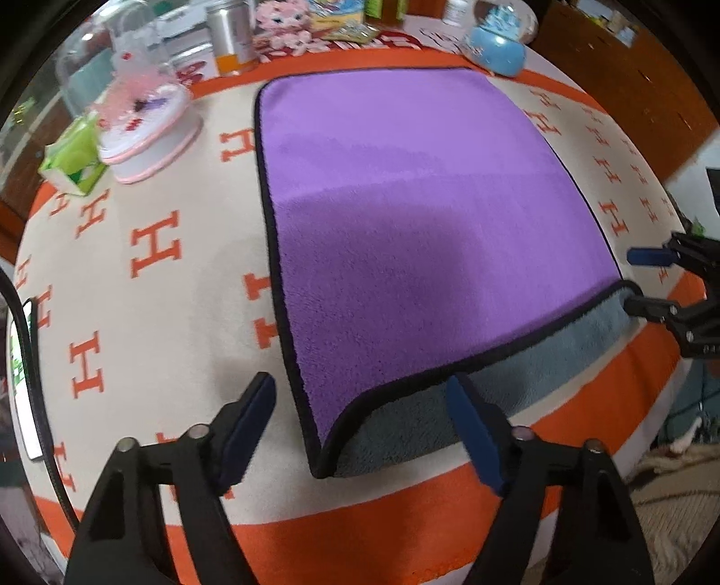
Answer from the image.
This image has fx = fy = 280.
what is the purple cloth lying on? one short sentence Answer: it's lying on a tablecloth with an h pattern.
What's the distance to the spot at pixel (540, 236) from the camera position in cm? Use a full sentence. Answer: The photo places the spot at pixel (540, 236) at a depth of 17.2 cm.
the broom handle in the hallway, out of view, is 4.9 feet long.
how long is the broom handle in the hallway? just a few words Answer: 4.9 feet
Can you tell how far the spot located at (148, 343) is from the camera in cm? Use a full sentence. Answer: The distance between the lens and the spot located at (148, 343) is 13.5 cm.
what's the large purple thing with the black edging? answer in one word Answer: towel
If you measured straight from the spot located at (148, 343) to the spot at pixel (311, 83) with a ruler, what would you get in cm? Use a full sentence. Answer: As the crow flies, the spot located at (148, 343) to the spot at pixel (311, 83) is 26.7 cm.
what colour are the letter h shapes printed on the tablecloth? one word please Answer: orange
